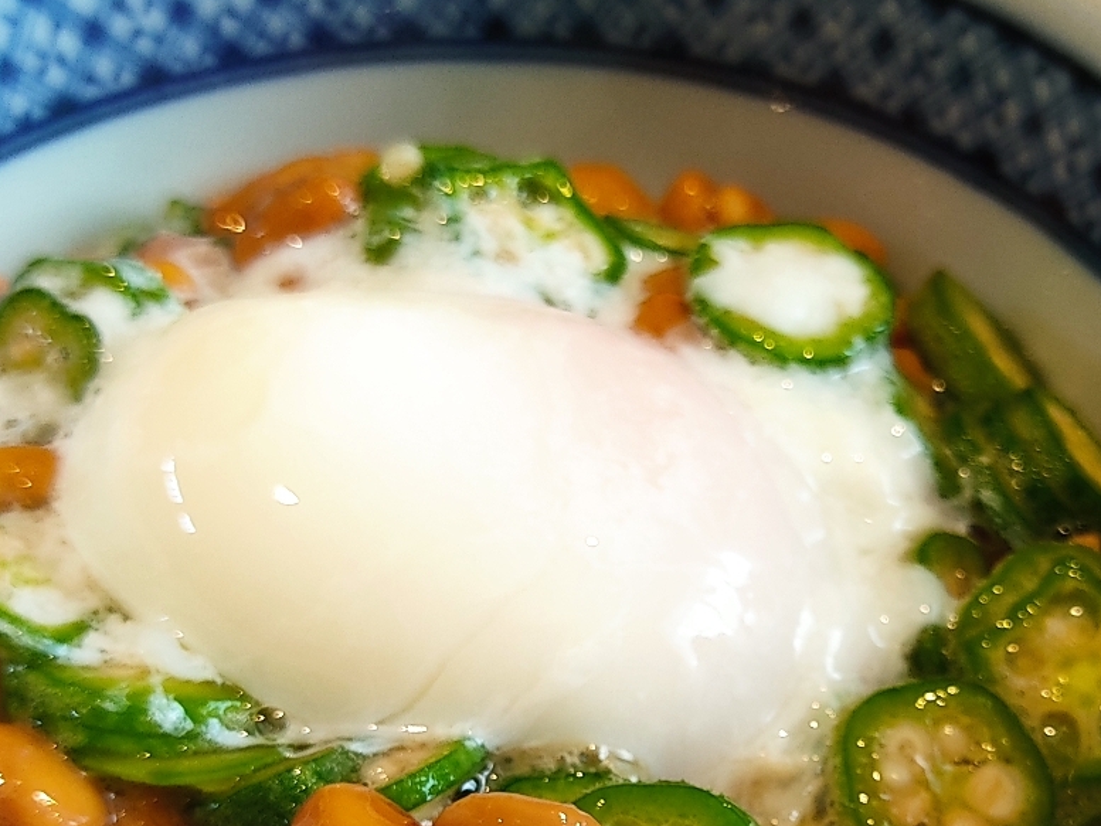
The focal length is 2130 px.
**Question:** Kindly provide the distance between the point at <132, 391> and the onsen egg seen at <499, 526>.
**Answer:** 0.027 m

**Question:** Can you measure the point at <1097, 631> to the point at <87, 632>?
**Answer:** 0.067 m

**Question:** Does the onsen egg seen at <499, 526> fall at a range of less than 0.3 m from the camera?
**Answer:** Yes

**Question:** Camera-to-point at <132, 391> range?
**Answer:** 0.144 m

